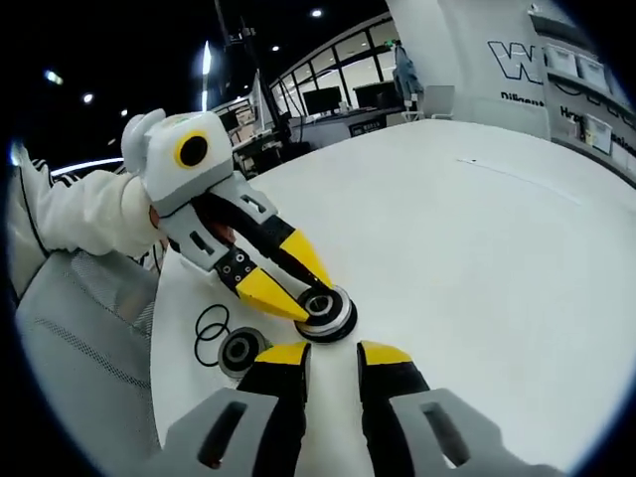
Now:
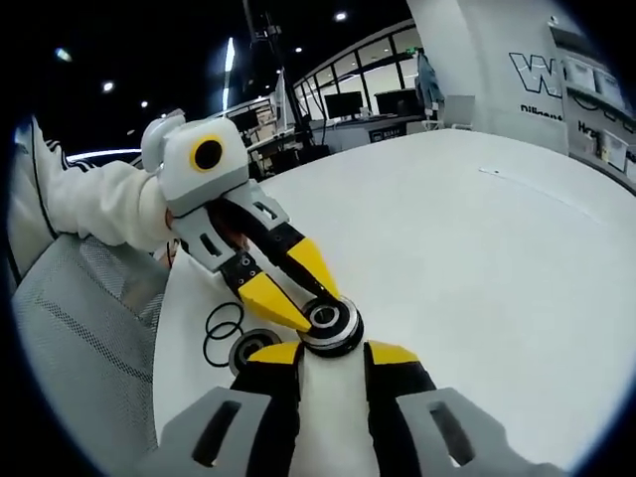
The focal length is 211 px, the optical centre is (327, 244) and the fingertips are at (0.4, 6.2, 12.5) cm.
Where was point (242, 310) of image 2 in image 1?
[228, 311]
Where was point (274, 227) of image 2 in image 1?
[264, 220]
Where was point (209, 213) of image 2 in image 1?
[196, 210]
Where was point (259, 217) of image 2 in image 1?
[248, 210]
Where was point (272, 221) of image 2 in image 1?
[261, 214]
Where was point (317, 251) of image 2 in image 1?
[308, 243]
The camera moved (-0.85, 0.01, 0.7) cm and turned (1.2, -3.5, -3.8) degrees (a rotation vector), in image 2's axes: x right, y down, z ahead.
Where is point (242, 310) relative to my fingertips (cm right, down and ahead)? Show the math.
In image 1: (228, 311)
Lens distortion: too large to triangulate
Depth ≈ 17.5 cm
Right of the camera ≈ -7.8 cm
Down from the camera ≈ 6.0 cm
Offset = (right, down, depth) − fingertips = (-7.8, 6.0, 17.5) − (0.4, 6.2, 12.5) = (-8.2, -0.2, 5.0) cm
If I closed now, would that point be between the fingertips? no
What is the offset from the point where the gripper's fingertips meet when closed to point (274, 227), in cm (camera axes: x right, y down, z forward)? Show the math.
In image 1: (264, 220)
Lens distortion: small
With the camera's turn undone = (264, 220) rotated by (-1.2, 3.5, 3.8) degrees = (279, 221)
Parallax in y = 221 − 227 = -6 px, too small to triangulate
Depth ≈ 14.9 cm
Right of the camera ≈ -3.9 cm
Down from the camera ≈ -1.3 cm
Offset = (right, down, depth) − fingertips = (-3.9, -1.3, 14.9) − (0.4, 6.2, 12.5) = (-4.3, -7.5, 2.4) cm
If I closed now, would that point be between the fingertips? no
